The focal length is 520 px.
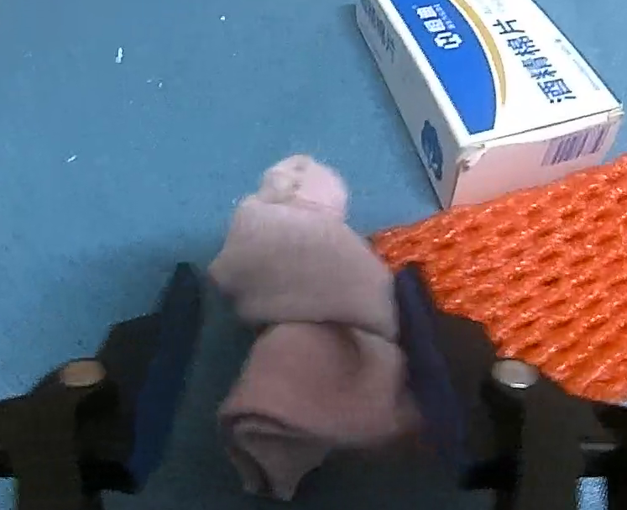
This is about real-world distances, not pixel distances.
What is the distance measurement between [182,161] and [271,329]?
88 millimetres

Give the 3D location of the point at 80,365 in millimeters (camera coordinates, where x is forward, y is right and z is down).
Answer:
(81, -39, 20)

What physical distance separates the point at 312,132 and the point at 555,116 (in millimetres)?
82

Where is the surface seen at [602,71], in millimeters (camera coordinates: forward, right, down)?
(176, 119, -68)

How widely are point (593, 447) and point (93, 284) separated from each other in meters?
0.14

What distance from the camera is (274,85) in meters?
0.19

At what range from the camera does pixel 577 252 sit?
12.4 centimetres

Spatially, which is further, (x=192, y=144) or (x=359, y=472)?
(x=192, y=144)

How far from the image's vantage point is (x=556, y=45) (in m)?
0.14

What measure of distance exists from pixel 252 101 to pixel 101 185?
0.06 metres

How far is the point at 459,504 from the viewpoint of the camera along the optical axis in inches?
4.40

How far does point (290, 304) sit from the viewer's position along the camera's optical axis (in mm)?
108

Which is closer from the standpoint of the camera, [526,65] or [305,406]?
[305,406]

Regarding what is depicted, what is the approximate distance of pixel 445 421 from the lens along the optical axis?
0.08m

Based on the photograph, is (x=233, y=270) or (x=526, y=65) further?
(x=526, y=65)

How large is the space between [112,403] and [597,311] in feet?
0.37

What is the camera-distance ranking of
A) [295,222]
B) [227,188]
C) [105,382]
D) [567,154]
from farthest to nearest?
[227,188] → [567,154] → [295,222] → [105,382]

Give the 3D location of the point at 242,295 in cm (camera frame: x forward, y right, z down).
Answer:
(11.3, -1.6, 0.9)

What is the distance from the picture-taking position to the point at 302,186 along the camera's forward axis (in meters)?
0.12

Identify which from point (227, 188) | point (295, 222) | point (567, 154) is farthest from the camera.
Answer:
point (227, 188)

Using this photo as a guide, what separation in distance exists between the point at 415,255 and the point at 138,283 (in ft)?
0.27

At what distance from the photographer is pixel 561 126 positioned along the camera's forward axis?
0.13m

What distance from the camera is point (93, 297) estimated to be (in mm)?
148
